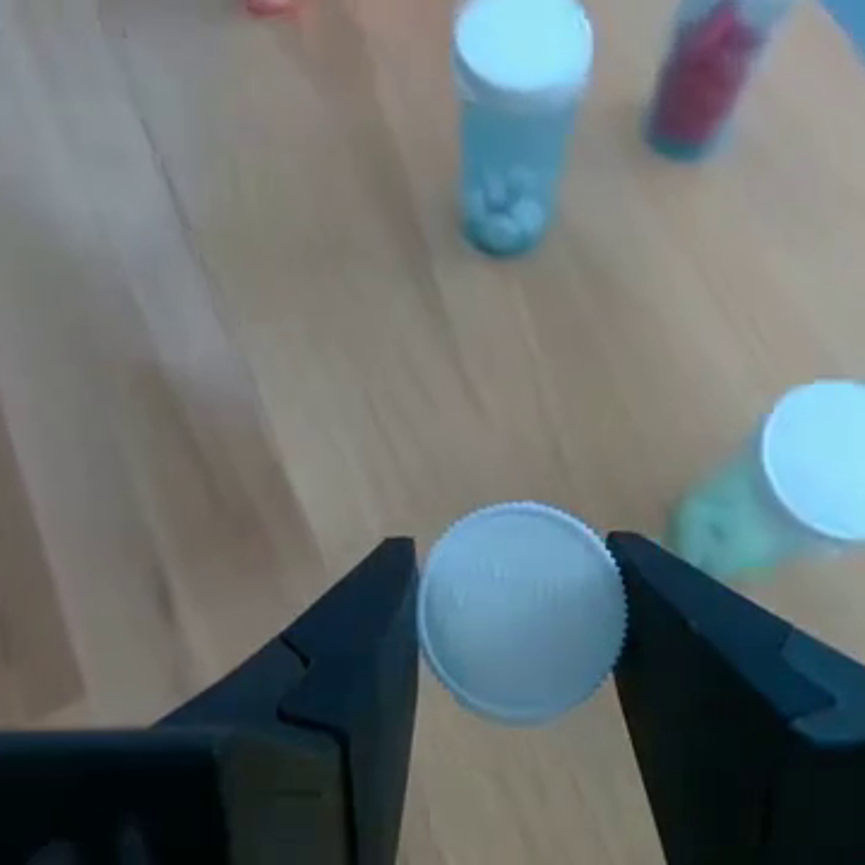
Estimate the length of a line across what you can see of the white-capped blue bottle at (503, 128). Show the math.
Actual span ≈ 2.3 cm
Edge pixels: (462, 128), (570, 128)
Span in pixels = 570 - 462 = 108 px
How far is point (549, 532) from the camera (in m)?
0.093
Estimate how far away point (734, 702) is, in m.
0.066
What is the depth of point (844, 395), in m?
0.126
